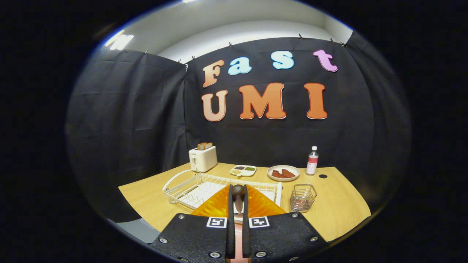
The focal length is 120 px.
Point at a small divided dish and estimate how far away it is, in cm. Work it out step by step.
Position in the image: (243, 170)
Endpoints: (229, 170), (255, 170)
Size in the image = 255 - 229 = 26 px
True size ≈ 15.3 cm
Distance from the camera = focal length · true size / size in the image = 120 · 15.3 / 26 = 70.6 cm
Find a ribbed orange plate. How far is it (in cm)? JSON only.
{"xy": [261, 205], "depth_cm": 8.9}
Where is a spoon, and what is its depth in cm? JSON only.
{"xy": [238, 193], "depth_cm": 11.6}
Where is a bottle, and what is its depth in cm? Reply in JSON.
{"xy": [312, 161], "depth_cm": 53.8}
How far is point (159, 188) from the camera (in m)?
0.463
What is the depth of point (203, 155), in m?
0.677
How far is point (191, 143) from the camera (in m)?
1.138
